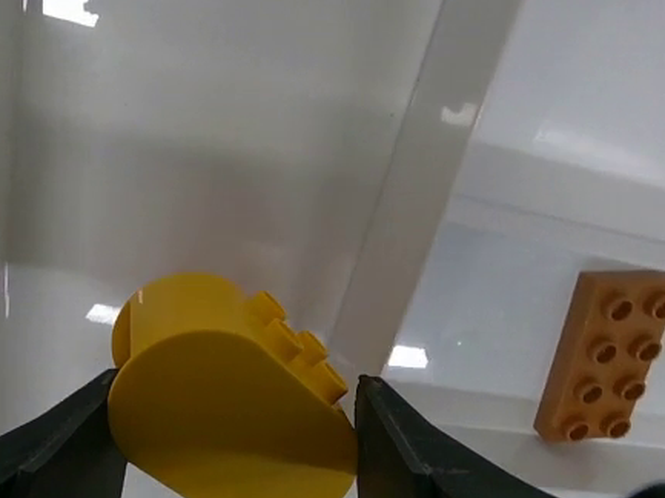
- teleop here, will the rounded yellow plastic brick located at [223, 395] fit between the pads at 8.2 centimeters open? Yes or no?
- Yes
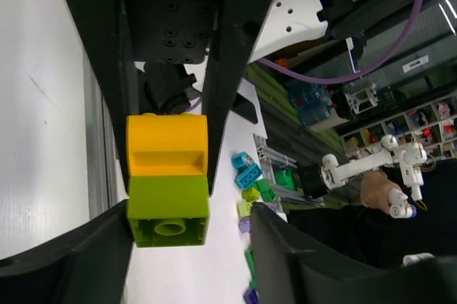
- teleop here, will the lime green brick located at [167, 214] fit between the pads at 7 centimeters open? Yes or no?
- Yes
